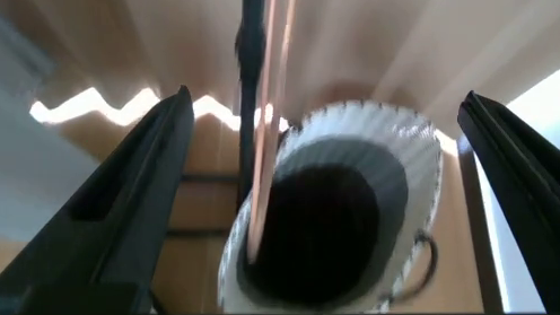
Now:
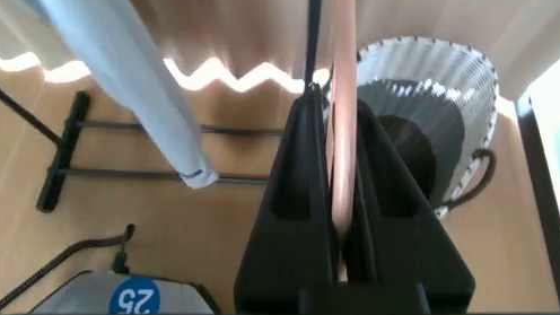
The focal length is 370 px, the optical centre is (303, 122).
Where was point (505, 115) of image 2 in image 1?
[447, 152]
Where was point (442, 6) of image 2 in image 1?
[391, 58]
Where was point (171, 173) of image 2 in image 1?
hidden
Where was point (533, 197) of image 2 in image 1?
[469, 237]
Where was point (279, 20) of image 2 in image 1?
[219, 62]
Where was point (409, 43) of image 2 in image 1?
[356, 107]
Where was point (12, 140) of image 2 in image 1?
out of view
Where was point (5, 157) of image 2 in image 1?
out of view
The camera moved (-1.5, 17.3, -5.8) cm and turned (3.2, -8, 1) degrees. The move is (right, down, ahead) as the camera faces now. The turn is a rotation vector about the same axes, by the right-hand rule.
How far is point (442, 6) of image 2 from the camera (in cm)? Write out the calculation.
Same point in image 1: (391, 58)
Lens distortion: small
Without the rotation = (391, 58) rotated by (-3.2, 8, -1) degrees = (446, 75)
Disparity in y = 75 - 6 = 69 px
Pixels from centre = 75 - 122 = -47 px
Depth = (focal length × move down - pixels from centre × move ahead) / disparity = (370 × 17.3 - (-47) × (-5.8)) / 69 = (6401 - 272.6) / 69 = 6128.4 / 69 = 88.8 cm
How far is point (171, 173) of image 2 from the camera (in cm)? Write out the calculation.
Same point in image 1: hidden, so can't triangulate
Depth ≈ 103.5 cm
